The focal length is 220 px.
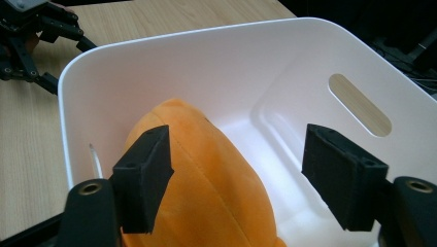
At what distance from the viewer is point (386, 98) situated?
208 mm

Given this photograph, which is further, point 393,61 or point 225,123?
point 393,61

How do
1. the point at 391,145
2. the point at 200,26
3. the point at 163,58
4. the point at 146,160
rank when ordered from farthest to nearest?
the point at 200,26
the point at 391,145
the point at 163,58
the point at 146,160

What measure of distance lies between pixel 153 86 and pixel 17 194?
7.24 inches

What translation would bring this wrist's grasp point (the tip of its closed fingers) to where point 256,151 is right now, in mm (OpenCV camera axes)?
(43, 31, 185)

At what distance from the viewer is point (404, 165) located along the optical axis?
0.208 meters

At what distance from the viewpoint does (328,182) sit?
8.1 centimetres

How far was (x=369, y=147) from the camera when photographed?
0.233 meters

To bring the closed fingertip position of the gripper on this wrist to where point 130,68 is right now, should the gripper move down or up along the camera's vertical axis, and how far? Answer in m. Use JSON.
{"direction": "up", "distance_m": 0.050}

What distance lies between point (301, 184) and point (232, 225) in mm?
183

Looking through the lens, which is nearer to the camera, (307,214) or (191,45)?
(191,45)

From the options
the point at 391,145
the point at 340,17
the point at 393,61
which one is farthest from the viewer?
the point at 393,61

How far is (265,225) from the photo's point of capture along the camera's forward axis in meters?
0.144

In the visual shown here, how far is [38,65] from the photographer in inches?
12.98

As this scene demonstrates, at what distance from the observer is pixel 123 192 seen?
2.59 inches

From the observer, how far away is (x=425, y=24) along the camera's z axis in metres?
1.555

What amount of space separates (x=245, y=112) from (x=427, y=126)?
188 mm

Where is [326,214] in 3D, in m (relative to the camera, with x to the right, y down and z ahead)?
(0.128, 0.108, 0.263)

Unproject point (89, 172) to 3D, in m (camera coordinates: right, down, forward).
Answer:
(-0.081, 0.031, 0.140)

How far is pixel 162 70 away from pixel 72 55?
24.8 centimetres

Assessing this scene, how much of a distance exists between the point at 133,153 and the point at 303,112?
0.256 metres

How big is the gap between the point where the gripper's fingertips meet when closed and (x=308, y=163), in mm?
36

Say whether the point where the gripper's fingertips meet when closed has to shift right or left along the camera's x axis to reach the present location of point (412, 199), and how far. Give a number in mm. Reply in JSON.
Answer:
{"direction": "right", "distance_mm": 41}

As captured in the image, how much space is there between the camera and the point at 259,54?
0.787 feet

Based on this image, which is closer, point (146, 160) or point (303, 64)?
point (146, 160)

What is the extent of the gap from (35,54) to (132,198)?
15.62 inches

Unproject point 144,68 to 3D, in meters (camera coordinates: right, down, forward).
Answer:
(-0.061, -0.045, 0.185)
